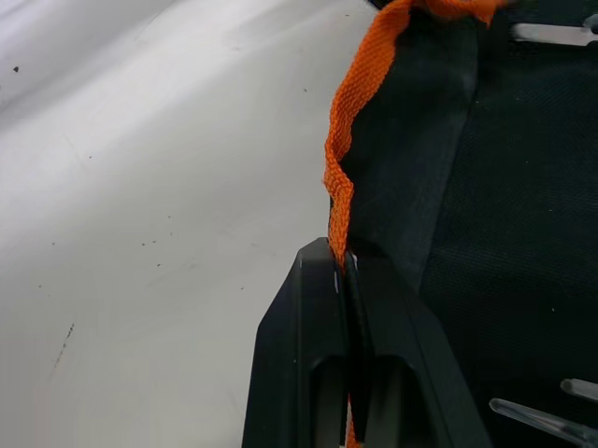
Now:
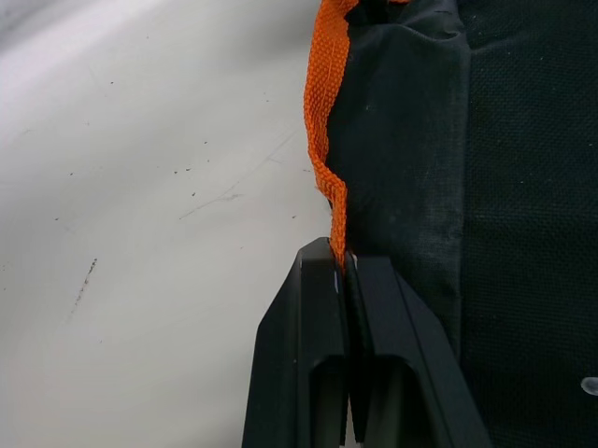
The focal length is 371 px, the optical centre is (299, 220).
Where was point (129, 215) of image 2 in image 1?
[103, 282]
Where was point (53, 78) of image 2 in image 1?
[42, 152]
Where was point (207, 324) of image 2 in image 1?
[167, 386]
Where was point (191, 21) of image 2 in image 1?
[163, 99]
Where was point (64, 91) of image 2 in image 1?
[51, 164]
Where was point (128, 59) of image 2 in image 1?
[108, 134]
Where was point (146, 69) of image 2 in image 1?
[123, 144]
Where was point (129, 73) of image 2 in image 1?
[108, 147]
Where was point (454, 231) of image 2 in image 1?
moved
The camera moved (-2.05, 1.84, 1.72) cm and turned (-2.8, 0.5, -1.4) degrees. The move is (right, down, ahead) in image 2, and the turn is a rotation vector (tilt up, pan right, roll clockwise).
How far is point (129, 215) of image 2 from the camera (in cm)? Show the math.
Match in image 1: (103, 282)
Lens distortion: small
Corrected for the turn = (103, 282) rotated by (2.8, -0.5, 1.4) degrees = (99, 259)
Disparity in y = 259 - 215 = 44 px
Pixels from centre = 259 - 220 = 39 px
Depth = (focal length * move down - pixels from centre * move ahead) / disparity = (371 * 1.84 - 39 * 1.72) / 44 = (682.64 - 67.08) / 44 = 615.56 / 44 = 14.0 cm
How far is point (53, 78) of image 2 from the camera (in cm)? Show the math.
Match in image 1: (42, 152)
Lens distortion: small
Corrected for the turn = (42, 152) rotated by (2.8, -0.5, 1.4) degrees = (36, 126)
Disparity in y = 126 - 78 = 48 px
Pixels from centre = 126 - 220 = -94 px
Depth = (focal length * move down - pixels from centre * move ahead) / disparity = (371 * 1.84 - (-94) * 1.72) / 48 = (682.64 - (-161.68)) / 48 = 844.32 / 48 = 17.6 cm
